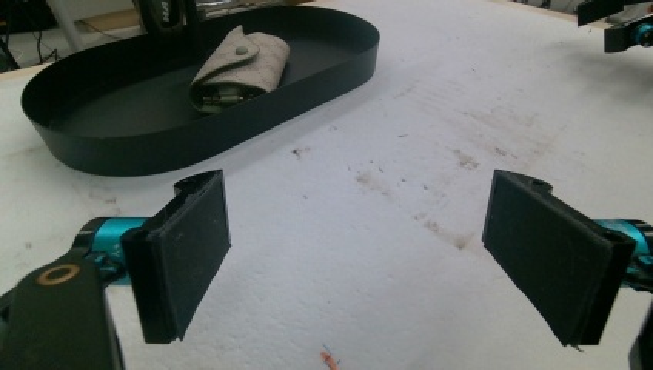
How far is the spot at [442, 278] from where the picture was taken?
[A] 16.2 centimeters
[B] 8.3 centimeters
A
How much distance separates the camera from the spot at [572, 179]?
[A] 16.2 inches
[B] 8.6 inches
B
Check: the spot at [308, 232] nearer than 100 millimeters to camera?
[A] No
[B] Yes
A
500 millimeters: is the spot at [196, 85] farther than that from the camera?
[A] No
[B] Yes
A
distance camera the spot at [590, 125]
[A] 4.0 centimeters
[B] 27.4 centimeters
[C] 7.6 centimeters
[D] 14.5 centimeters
B
